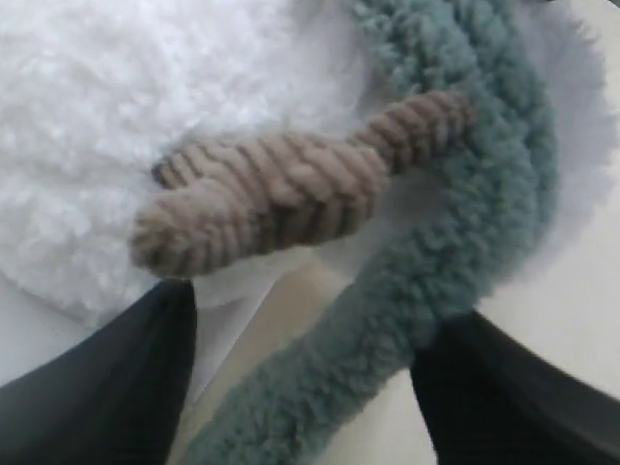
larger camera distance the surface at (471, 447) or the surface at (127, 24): the surface at (127, 24)
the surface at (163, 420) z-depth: 10 cm
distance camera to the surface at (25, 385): 7 cm
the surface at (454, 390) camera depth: 10 cm
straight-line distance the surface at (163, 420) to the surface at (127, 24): 8 cm
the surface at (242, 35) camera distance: 11 cm
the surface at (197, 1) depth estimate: 11 cm
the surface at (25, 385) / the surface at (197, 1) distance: 8 cm
